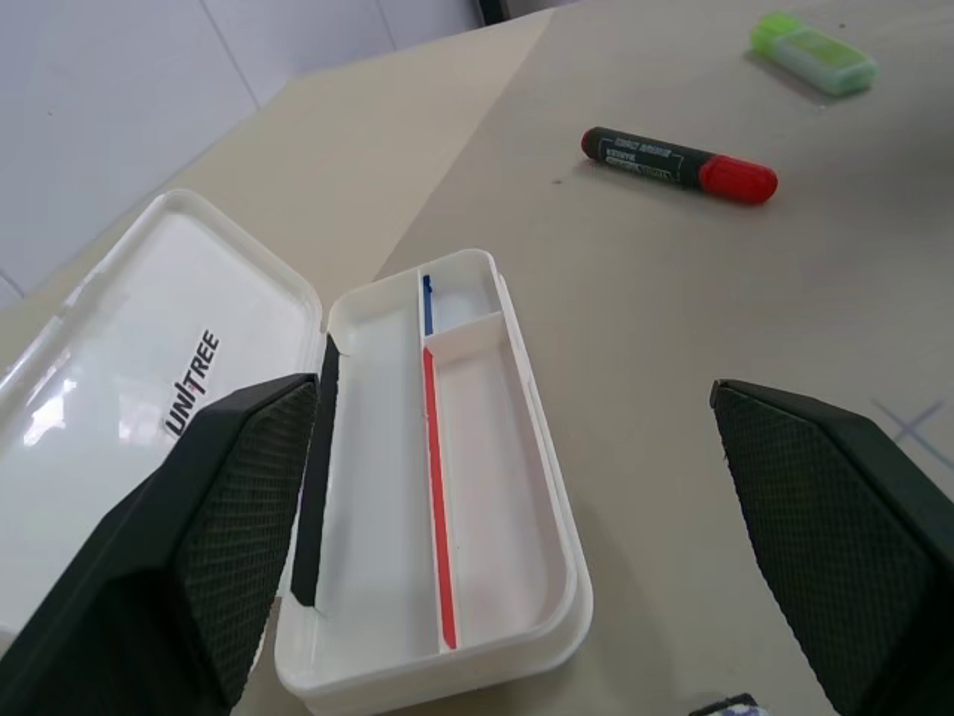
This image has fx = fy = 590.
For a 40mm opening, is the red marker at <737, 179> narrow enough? Yes
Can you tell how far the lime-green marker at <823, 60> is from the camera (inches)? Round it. 13in
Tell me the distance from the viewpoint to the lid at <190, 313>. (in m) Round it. 0.22m
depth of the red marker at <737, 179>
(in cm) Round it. 27cm
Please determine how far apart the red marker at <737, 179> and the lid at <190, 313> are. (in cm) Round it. 24cm
